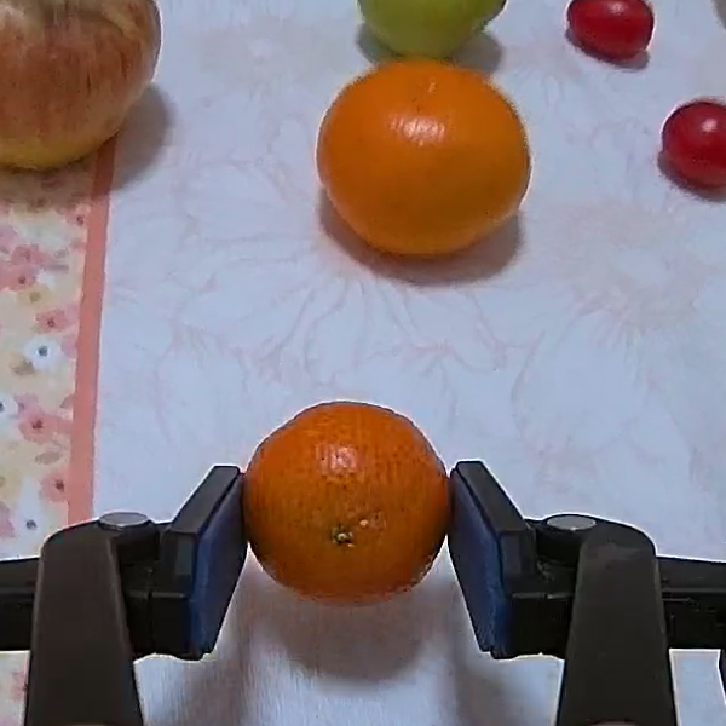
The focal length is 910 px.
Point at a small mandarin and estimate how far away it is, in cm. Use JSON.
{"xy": [346, 500], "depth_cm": 13.6}
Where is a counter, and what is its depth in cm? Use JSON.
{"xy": [597, 310], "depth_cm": 25.4}
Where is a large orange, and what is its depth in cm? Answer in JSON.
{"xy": [421, 155], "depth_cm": 23.3}
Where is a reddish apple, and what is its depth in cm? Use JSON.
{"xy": [40, 51], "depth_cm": 22.2}
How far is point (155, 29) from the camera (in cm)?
25.2
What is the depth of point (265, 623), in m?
0.181
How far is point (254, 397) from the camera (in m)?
0.220
